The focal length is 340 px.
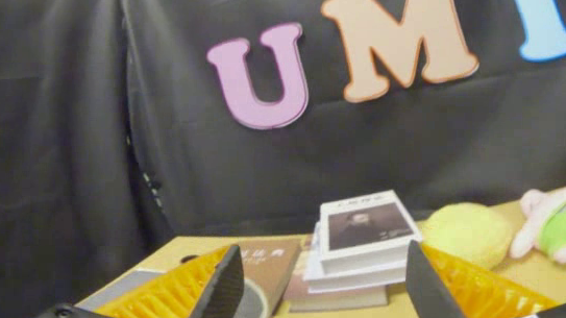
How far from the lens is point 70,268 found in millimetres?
792

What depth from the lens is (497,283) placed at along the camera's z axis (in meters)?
0.099

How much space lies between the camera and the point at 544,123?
683mm

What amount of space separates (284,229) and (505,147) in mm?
682

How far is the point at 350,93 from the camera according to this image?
85.2cm

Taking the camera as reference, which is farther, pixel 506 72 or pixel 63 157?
pixel 63 157

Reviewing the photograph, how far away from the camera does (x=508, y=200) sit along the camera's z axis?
772mm

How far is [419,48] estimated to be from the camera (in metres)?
0.757

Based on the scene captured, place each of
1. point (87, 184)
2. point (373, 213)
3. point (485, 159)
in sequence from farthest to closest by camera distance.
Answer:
point (87, 184) → point (485, 159) → point (373, 213)

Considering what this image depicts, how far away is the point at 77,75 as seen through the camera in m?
0.926

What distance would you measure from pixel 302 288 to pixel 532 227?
41.4 centimetres

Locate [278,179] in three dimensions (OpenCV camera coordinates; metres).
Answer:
(-0.013, 0.069, 0.979)

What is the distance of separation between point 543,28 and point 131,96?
1.260 meters

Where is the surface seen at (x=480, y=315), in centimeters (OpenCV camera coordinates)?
(6.0, 6.1, 8.6)

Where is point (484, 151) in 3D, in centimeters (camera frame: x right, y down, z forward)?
(51.4, -0.9, 77.3)

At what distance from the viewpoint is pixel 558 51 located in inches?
24.24

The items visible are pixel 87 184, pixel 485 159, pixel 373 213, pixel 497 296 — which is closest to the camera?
pixel 497 296

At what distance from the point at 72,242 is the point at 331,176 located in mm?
792

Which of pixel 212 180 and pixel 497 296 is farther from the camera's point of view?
pixel 212 180

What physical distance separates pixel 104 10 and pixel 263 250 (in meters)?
1.015

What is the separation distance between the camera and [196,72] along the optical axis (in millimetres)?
990

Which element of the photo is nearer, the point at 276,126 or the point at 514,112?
the point at 514,112

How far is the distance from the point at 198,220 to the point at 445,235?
2.664ft
